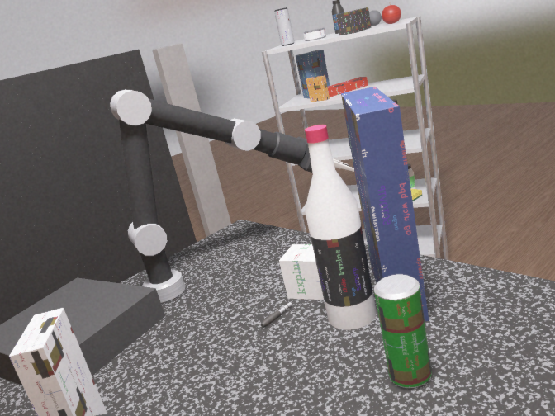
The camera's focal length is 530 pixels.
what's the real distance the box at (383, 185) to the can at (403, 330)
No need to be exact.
0.19 metres.
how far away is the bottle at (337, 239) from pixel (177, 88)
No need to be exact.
2.29 metres.
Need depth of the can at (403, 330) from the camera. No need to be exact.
0.60 metres.
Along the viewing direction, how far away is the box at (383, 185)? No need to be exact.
0.69 metres.
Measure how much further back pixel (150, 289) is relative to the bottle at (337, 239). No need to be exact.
0.19 metres.
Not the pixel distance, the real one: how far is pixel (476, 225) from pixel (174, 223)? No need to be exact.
1.81 metres.
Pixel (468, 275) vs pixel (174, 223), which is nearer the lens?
Pixel (468, 275).
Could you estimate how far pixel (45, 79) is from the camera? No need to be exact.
1.23 metres.
